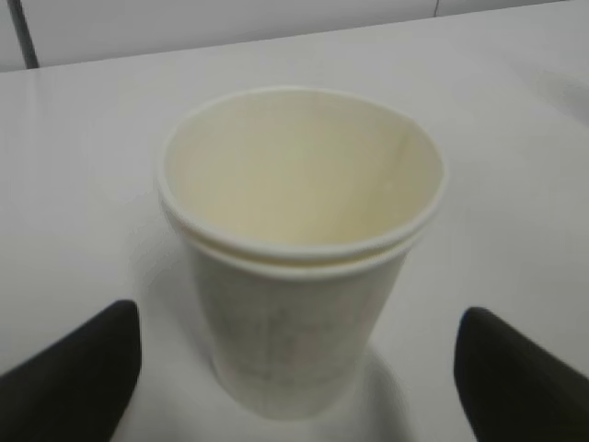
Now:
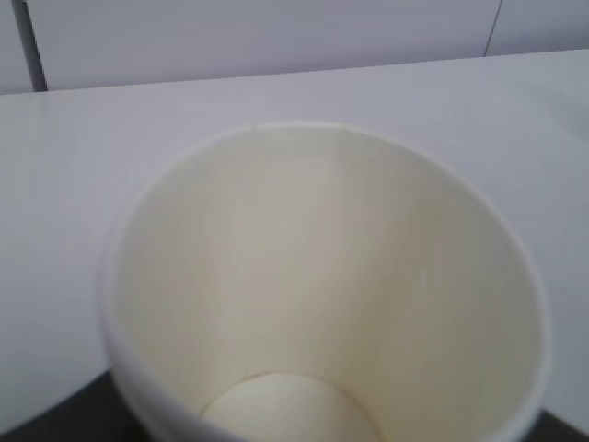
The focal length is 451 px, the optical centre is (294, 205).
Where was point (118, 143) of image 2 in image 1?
[114, 110]
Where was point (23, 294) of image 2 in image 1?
[62, 232]
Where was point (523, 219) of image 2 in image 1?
[458, 156]
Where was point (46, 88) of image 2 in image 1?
[38, 65]
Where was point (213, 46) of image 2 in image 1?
[187, 19]
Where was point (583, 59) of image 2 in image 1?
[521, 16]
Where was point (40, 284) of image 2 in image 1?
[74, 224]
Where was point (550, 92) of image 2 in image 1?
[489, 48]
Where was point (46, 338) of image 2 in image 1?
[88, 261]
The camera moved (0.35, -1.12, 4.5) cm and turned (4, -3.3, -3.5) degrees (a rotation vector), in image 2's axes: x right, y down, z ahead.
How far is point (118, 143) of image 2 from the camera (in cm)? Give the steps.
Match in image 1: (114, 110)
Lens distortion: small
Without the rotation = (114, 110) rotated by (-4, 3.3, 3.5) degrees = (150, 134)
Shift in x = 150 - 118 = 32 px
Pixels from centre = 150 - 294 = -144 px
Depth = (focal length * move right - pixels from centre * move ahead) / shift = (451 * 0.35 - (-144) * 4.5) / 32 = (157.85 - (-648)) / 32 = 805.85 / 32 = 25.2 cm
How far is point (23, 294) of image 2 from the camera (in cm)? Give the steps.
Match in image 1: (62, 232)
Lens distortion: small
Without the rotation = (62, 232) rotated by (-4, 3.3, 3.5) degrees = (91, 249)
Shift in x = 91 - 23 = 68 px
Pixels from centre = 91 - 294 = -203 px
Depth = (focal length * move right - pixels from centre * move ahead) / shift = (451 * 0.35 - (-203) * 4.5) / 68 = (157.85 - (-913.5)) / 68 = 1071.35 / 68 = 15.8 cm
